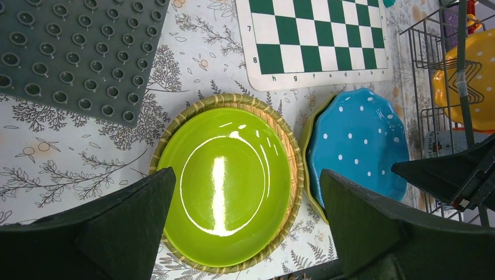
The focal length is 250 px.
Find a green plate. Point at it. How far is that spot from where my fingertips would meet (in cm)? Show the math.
Where the fingertips would meet: pixel (244, 174), depth ≈ 14.9 cm
Green plate: pixel (224, 154), depth ≈ 25.3 cm
Ahead = object depth − fingertip depth = 25.3 − 14.9 = 10.4 cm
Right of the fingertips ≈ -2.2 cm
Down from the fingertips ≈ -0.7 cm
Distance = √(ahead² + right² + down²) = √(10.4² + (-2.2)² + (-0.7)²) = 10.7 cm
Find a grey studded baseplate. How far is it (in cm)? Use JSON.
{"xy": [77, 44], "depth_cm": 19.2}
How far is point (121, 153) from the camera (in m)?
0.216
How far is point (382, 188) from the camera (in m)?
0.371
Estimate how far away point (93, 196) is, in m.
0.203
